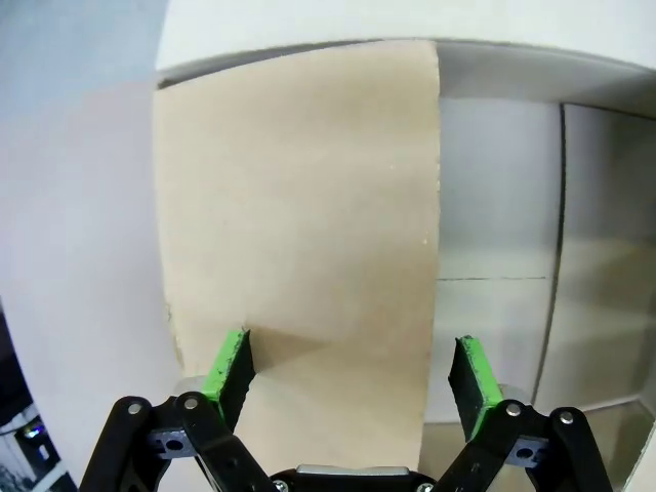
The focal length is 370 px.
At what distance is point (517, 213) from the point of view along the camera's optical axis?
229 millimetres

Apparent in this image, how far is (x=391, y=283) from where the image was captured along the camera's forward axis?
13.5cm

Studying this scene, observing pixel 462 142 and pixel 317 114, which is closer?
pixel 317 114

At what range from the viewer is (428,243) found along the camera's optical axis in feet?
0.419

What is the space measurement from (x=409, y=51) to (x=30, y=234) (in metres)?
0.397

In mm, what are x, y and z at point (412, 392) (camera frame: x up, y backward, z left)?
(-58, -145, -35)

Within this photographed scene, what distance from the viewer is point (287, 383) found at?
15.7cm

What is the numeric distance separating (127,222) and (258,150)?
8.04 inches

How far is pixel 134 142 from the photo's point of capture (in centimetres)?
26.5

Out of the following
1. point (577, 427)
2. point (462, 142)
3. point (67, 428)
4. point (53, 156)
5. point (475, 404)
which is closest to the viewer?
point (577, 427)

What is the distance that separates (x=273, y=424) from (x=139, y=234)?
0.200 m

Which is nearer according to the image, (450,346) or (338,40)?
(338,40)

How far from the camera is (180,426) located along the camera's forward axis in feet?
0.298

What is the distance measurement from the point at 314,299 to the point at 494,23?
0.133 metres

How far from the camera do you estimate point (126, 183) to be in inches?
10.78

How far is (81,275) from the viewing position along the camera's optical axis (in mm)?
303

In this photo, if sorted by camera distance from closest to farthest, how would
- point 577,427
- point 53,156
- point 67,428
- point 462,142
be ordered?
point 577,427, point 462,142, point 53,156, point 67,428

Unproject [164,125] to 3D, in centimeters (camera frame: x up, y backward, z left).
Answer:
(5.5, -14.5, 7.1)

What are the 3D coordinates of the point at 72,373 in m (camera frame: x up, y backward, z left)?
(-0.139, -0.337, 0.292)

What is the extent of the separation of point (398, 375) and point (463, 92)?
0.554 feet

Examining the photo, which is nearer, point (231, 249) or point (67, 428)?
point (231, 249)

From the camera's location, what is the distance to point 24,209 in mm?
300

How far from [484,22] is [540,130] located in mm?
126
